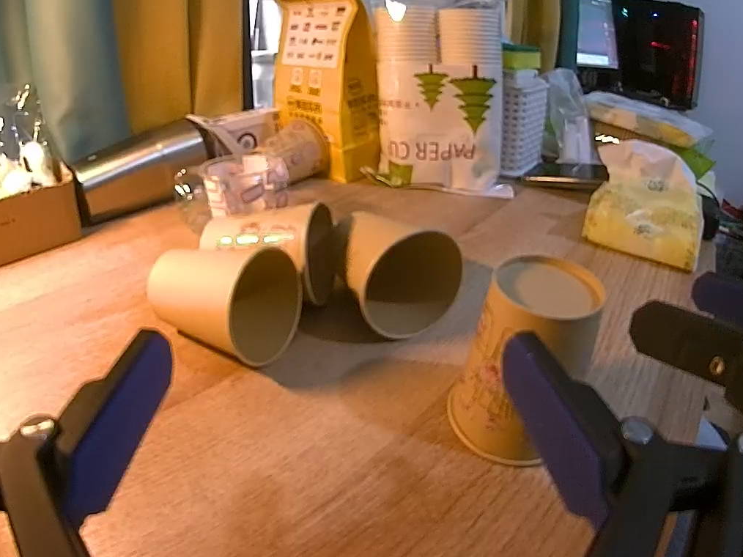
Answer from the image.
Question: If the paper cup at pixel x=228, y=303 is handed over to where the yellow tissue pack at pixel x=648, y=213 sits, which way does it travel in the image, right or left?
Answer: Right.

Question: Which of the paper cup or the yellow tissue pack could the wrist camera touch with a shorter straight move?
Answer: The paper cup.

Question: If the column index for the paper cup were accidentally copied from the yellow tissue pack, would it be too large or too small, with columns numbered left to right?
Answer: Too large.

